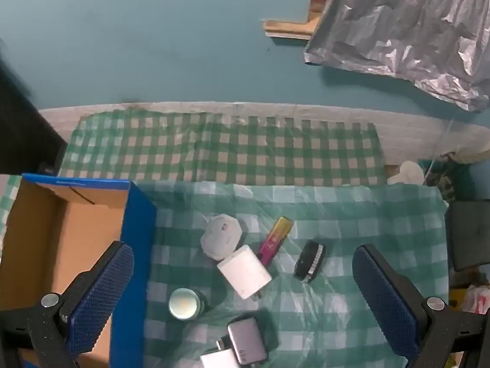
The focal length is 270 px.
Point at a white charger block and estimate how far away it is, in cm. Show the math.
Location: (241, 268)
Endpoints: (229, 283), (259, 261)
Apparent size = sqrt((259 - 229)^2 + (283 - 261)^2) = 37 px
True size ≈ 4.9 cm
Distance = focal length * true size / apparent size = 270 * 4.9 / 37 = 35.8 cm
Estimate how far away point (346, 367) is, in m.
0.289
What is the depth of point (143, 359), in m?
0.307
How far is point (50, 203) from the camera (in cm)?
40.1
